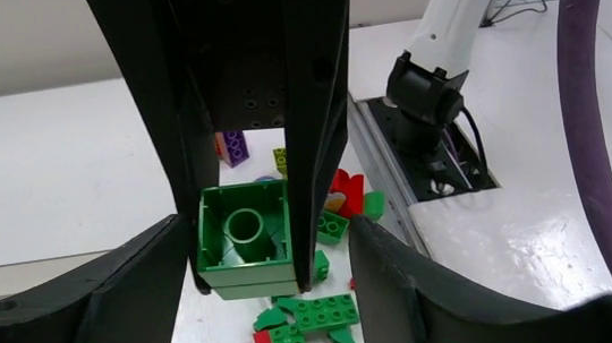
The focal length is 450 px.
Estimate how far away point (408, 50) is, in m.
0.514
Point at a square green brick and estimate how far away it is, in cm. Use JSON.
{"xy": [245, 236], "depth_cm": 16.4}
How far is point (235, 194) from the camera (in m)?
0.163
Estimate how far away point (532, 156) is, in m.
0.618
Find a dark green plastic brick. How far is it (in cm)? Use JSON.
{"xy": [330, 313], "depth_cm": 45.2}
